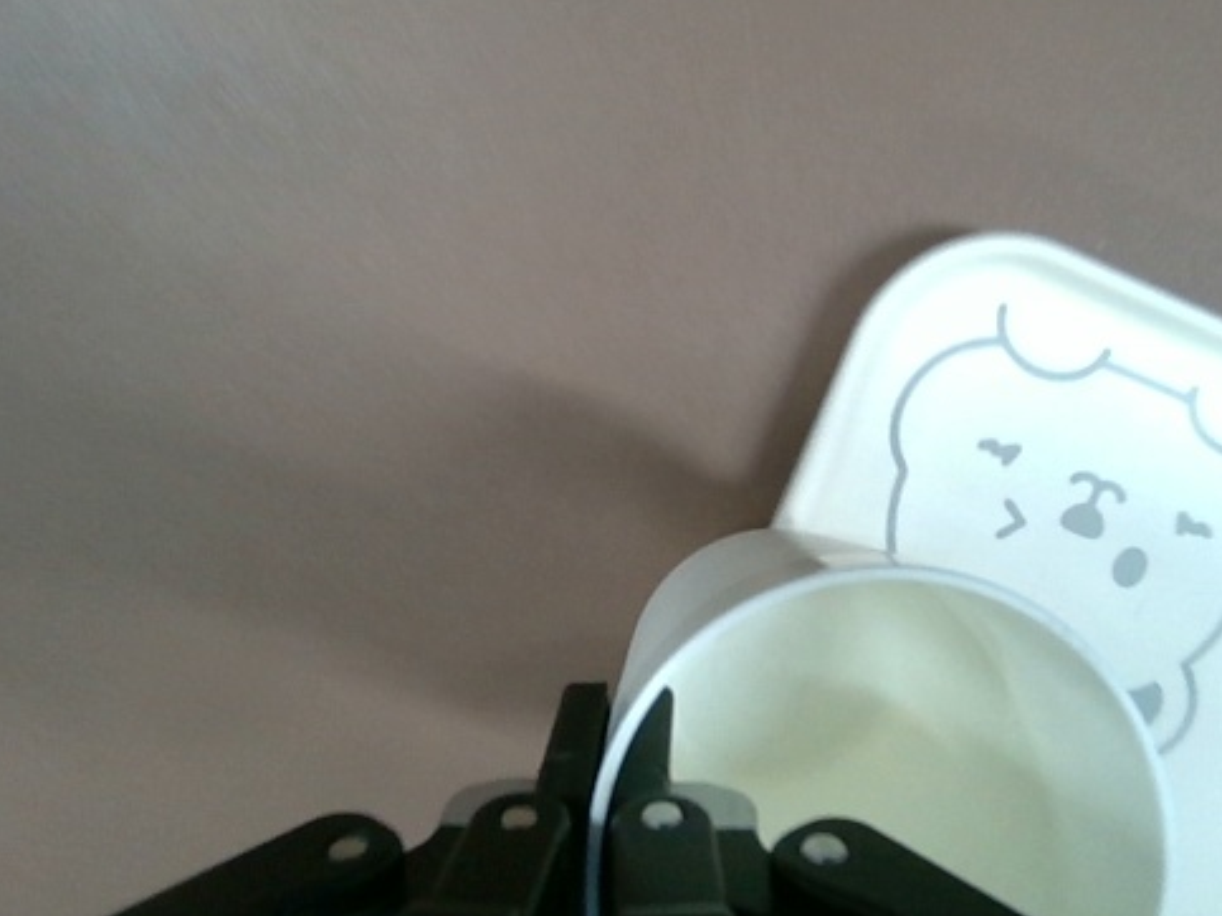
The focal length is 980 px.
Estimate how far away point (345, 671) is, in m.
0.22
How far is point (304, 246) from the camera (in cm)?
20.6
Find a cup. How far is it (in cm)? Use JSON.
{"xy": [917, 702], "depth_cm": 18.8}
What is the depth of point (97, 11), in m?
0.20
